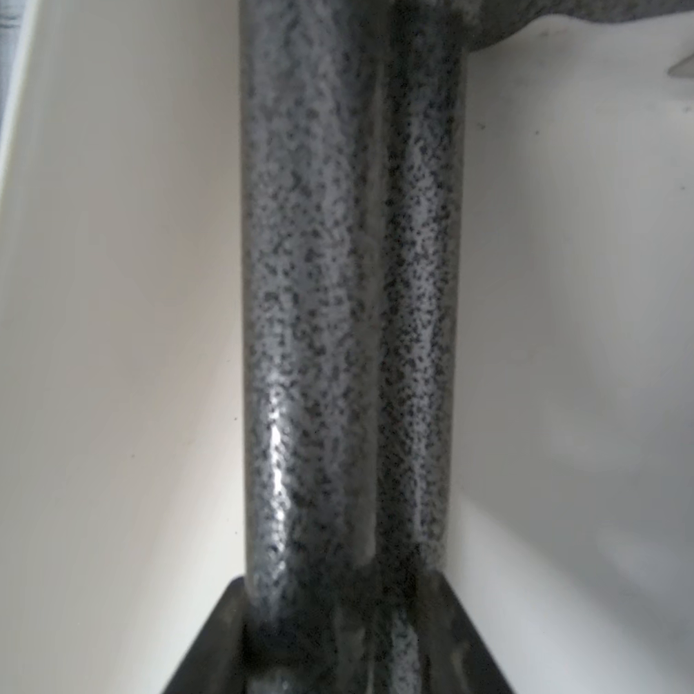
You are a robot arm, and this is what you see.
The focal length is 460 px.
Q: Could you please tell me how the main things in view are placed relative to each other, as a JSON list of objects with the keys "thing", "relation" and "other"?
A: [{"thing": "left speckled grey bar", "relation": "next to", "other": "right speckled grey bar"}, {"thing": "speckled grey bars", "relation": "in", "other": "white container"}]
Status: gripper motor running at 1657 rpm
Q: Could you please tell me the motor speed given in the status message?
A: 1657 rpm
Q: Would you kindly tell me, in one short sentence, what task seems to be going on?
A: The gripper seems to be picking up or placing a speckled, handle-like object.
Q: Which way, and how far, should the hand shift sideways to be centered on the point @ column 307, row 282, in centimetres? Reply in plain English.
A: 0.4 centimetres left, approximately.
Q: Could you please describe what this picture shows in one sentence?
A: A close-up view shows dark gripper fingers at the bottom edge, near two long, rounded, grey pieces with black speckles that lie side by side against a smooth white surface that looks like the inside of a container.
